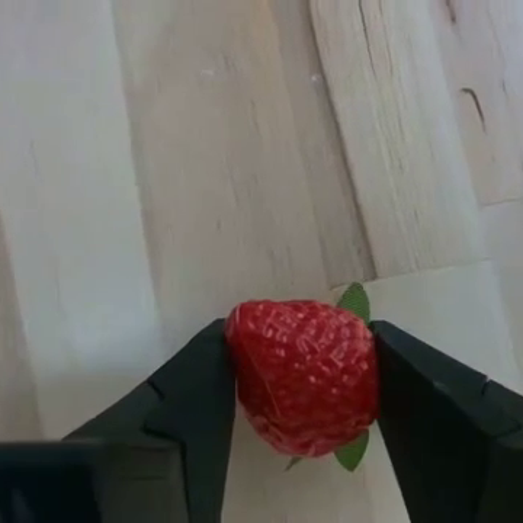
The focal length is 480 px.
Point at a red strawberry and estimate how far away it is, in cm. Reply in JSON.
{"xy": [301, 374], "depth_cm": 9.1}
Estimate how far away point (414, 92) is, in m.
0.131
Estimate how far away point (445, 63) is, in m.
0.132
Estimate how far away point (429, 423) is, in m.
0.075
